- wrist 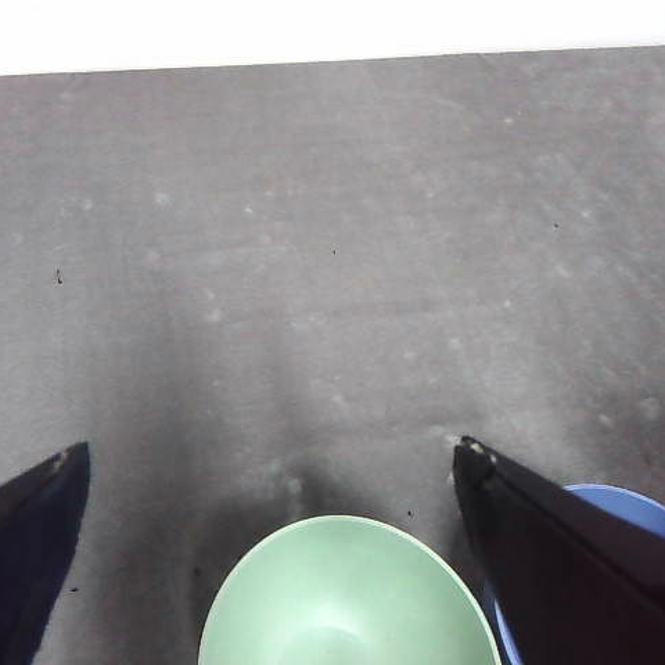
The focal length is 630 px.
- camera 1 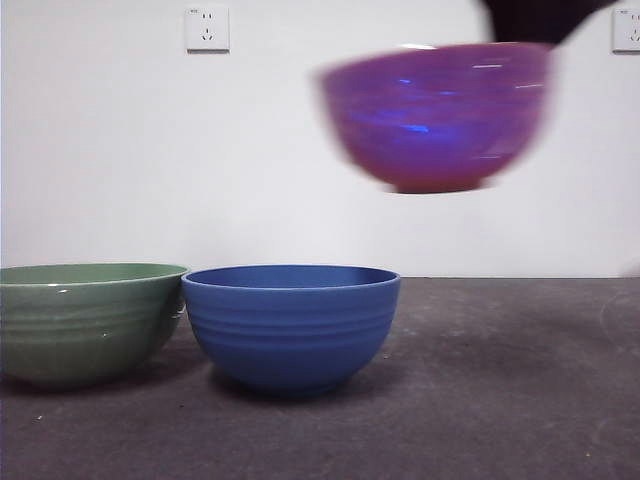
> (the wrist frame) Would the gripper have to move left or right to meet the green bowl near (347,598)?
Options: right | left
right
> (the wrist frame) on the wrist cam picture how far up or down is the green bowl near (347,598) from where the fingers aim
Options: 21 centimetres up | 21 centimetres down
21 centimetres down
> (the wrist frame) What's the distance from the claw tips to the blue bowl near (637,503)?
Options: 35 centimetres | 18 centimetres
35 centimetres
